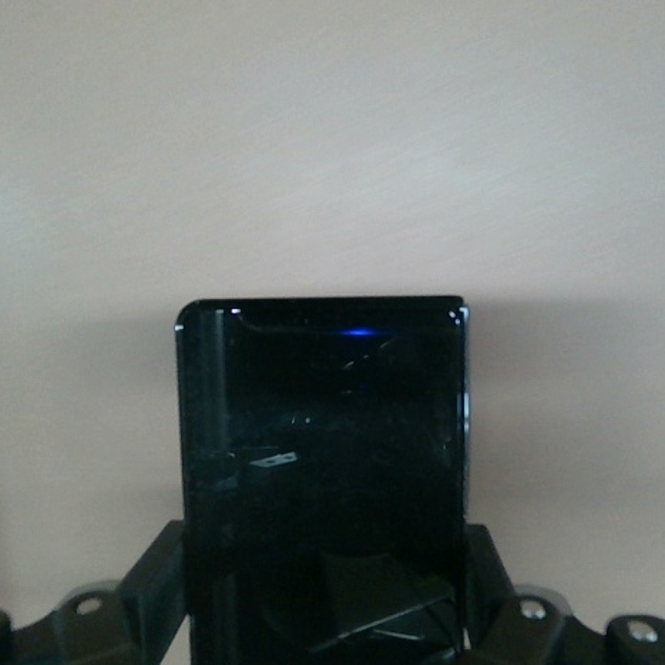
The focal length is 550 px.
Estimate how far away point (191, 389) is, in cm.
13.0
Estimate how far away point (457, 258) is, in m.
0.18
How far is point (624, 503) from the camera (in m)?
0.19
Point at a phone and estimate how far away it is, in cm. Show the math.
Pixel: (325, 406)
Edge pixels: (184, 489), (464, 489)
Apparent size = 464 - 184 = 280 px
True size: about 6.7 cm
Distance from the camera = focal length * true size / apparent size = 550 * 6.7 / 280 = 13.2 cm
